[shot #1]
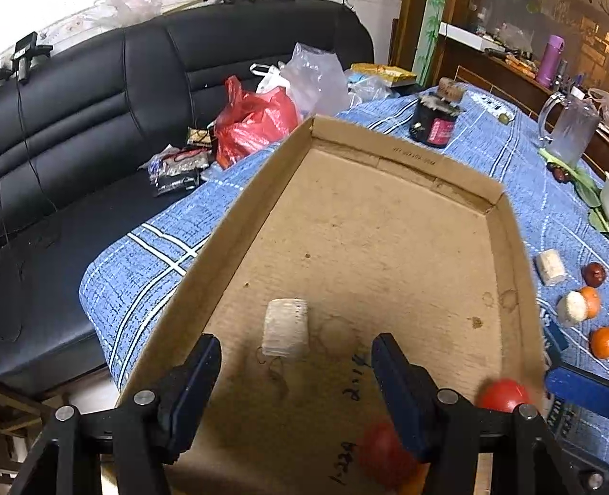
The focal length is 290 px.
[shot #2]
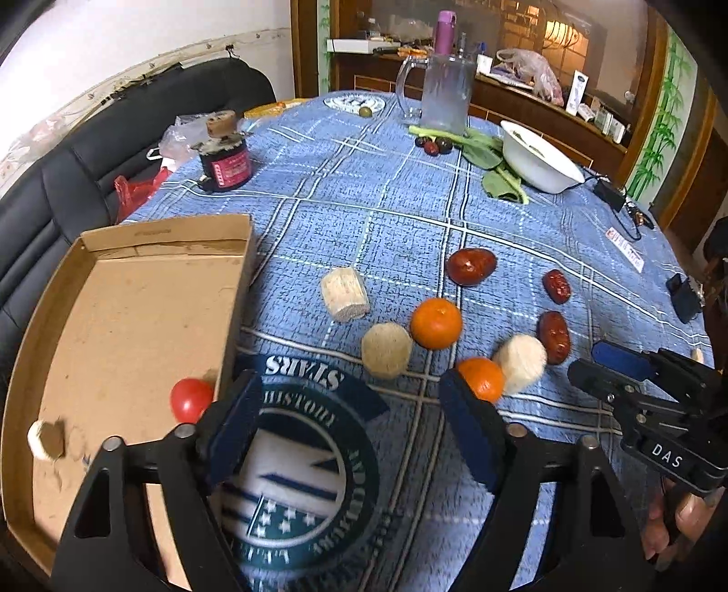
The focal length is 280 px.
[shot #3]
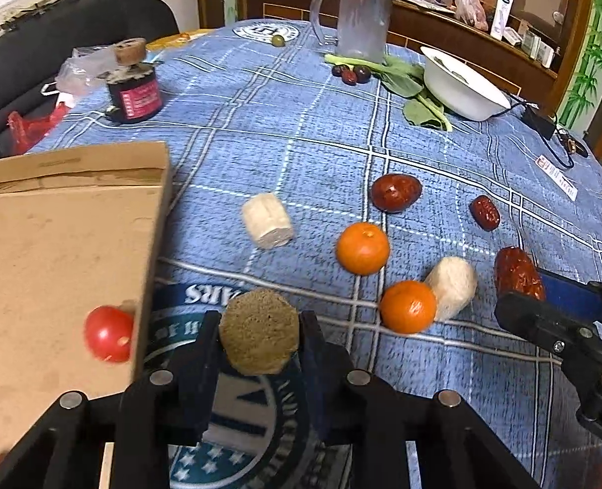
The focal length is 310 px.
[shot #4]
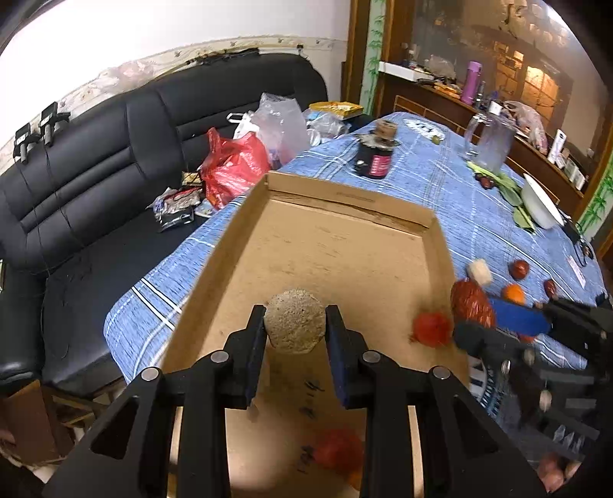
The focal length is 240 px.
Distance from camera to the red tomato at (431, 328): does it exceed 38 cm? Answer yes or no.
No

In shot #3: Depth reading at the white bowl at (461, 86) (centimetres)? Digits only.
30.9

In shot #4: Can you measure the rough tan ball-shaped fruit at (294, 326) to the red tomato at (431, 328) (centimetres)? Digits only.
12.5

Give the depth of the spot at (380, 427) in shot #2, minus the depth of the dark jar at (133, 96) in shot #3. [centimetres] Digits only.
-10.5

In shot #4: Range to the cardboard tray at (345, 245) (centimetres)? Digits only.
23.6

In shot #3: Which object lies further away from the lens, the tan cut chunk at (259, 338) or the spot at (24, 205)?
spot at (24, 205)

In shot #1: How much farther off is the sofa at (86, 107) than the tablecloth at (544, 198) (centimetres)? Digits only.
33.6

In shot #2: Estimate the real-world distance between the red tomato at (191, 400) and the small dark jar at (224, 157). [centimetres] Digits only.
25.0

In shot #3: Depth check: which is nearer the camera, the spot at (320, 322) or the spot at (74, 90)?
spot at (320, 322)

